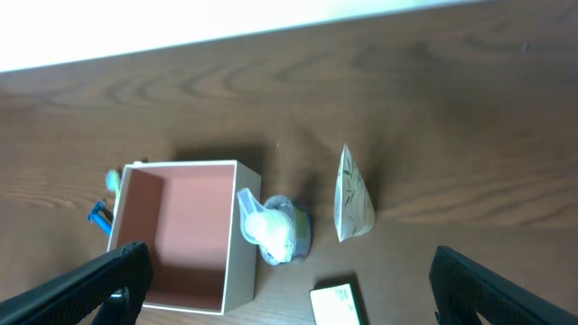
Looking at the spot at x=22, y=26 and the spot at x=343, y=62, the camera sits closer to the spot at x=343, y=62.
Looking at the spot at x=41, y=147 and the spot at x=539, y=148, what sits nearer the lens is the spot at x=539, y=148.
The distance between the camera and the spot at x=188, y=87 comes out to 575 millimetres.
Weighing the spot at x=496, y=225 against the spot at x=266, y=193 for camera distance, the nearer is the spot at x=496, y=225.
The 3D distance between the spot at x=188, y=87 and the spot at x=266, y=193 comes to 277 millimetres.
